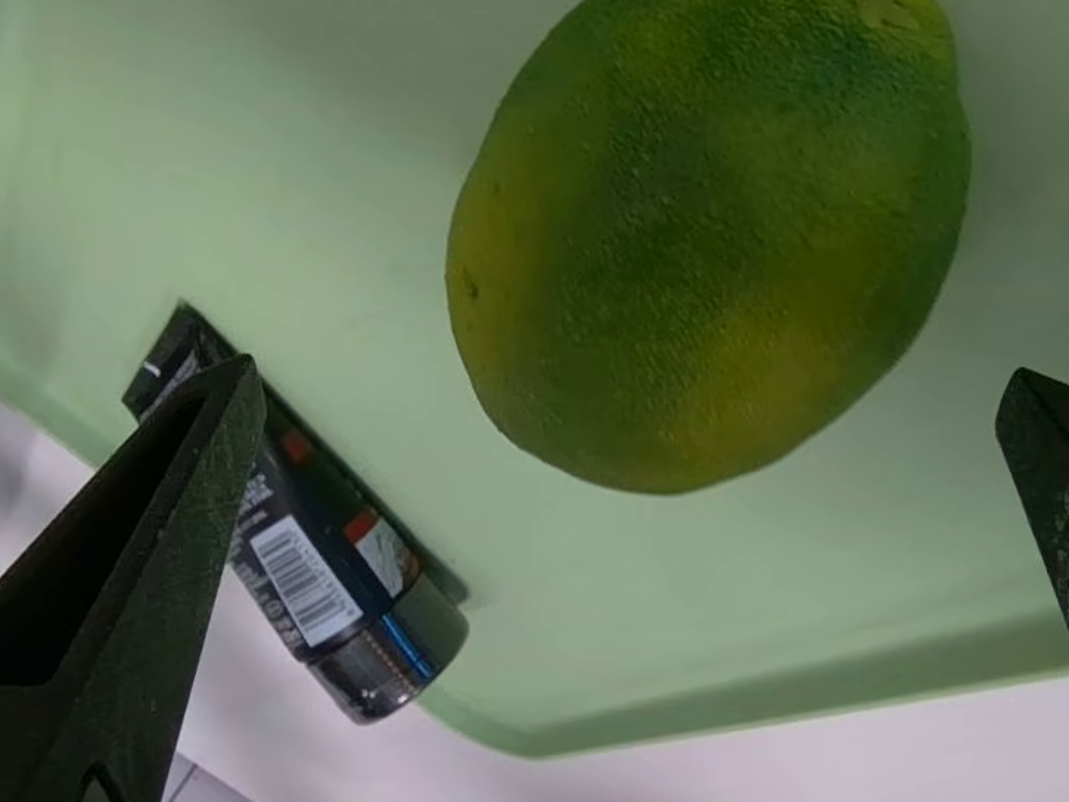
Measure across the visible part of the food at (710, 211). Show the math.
Actual span: about 5.8 cm
Opposite edges: (496, 114), (928, 311)
Span in pixels = sqrt((928 - 496)^2 + (311 - 114)^2) = 475 px
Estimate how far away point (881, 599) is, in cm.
22.7
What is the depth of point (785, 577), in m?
0.237
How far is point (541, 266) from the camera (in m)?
0.113
